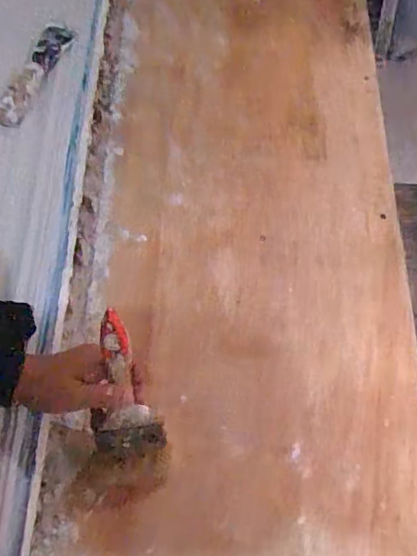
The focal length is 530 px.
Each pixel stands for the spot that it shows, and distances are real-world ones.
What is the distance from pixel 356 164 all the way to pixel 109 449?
0.461m

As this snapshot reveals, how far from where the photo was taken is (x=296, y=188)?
0.673 metres

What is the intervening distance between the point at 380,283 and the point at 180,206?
0.262 metres

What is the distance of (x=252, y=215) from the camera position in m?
0.658

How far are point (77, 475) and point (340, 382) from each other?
29.1 cm

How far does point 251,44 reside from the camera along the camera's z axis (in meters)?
0.813

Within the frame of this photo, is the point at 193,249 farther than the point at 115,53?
No

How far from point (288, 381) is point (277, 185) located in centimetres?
24.8

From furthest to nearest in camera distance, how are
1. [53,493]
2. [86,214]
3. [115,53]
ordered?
[115,53] → [86,214] → [53,493]

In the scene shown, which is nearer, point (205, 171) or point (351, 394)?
point (351, 394)

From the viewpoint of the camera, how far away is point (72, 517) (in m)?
0.497

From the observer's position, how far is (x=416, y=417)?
1.829 ft

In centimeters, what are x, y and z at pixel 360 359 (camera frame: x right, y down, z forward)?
(17.0, 9.1, 59.1)

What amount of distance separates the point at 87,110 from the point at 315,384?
1.373 ft

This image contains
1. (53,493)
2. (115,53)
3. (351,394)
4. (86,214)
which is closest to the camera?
(53,493)

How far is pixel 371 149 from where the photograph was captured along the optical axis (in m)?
0.690

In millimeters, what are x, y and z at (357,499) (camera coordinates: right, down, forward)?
(147, 218, 521)

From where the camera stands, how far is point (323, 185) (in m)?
0.676

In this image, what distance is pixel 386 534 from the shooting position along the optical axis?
50.9cm

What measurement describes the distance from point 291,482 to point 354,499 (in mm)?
64

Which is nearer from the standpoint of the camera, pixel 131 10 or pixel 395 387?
pixel 395 387

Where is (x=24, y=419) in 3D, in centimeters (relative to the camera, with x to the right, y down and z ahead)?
(-16.7, 12.8, 47.3)

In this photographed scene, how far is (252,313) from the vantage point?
2.011ft
